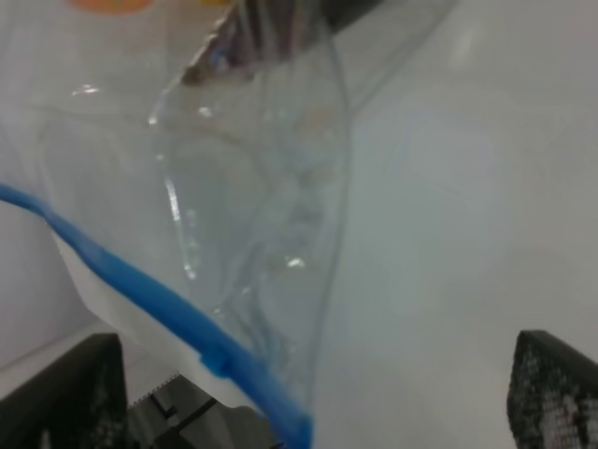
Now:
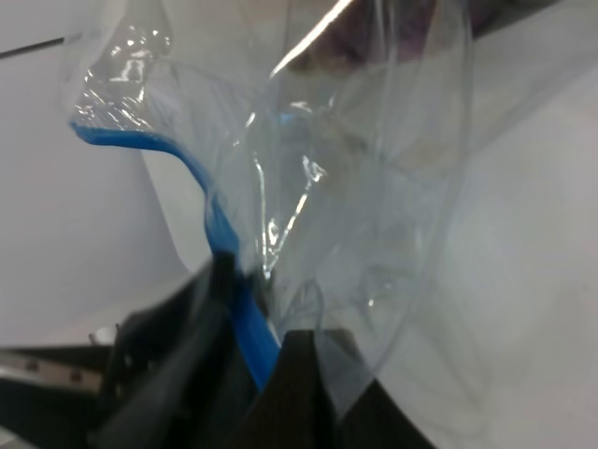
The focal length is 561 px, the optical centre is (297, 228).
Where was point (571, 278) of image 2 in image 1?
[422, 228]
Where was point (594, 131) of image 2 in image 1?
[418, 95]
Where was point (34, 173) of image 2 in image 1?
out of view
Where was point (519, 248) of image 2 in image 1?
[379, 211]
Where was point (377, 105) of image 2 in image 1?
[251, 104]
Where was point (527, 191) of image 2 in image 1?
[378, 158]
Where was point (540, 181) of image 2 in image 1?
[386, 147]
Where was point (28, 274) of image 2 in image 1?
out of view
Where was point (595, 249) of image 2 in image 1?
[435, 198]
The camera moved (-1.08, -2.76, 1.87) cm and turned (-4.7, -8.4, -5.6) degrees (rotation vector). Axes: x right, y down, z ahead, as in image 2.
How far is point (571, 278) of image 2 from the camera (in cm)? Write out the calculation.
Same point in image 1: (422, 228)
Lens distortion: small
With the camera's turn undone = (422, 228) rotated by (4.7, 8.4, 5.6) degrees = (514, 198)
Disparity in y = 198 − 278 = -80 px
Pixels from centre = 198 − 228 = -30 px
Depth = (focal length × move down − pixels from centre × move ahead) / disparity = (561 × (-2.76) − (-30) × 1.87) / (-80) = (-1548.36 − (-56.1)) / (-80) = -1492.26 / (-80) = 18.7 cm
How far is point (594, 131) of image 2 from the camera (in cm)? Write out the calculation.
Same point in image 1: (418, 95)
Lens distortion: small
With the camera's turn undone = (418, 95) rotated by (4.7, 8.4, 5.6) degrees = (527, 56)
Disparity in y = 56 − 131 = -75 px
Pixels from centre = 56 − 228 = -172 px
Depth = (focal length × move down − pixels from centre × move ahead) / disparity = (561 × (-2.76) − (-172) × 1.87) / (-75) = (-1548.36 − (-321.64)) / (-75) = -1226.72 / (-75) = 16.4 cm
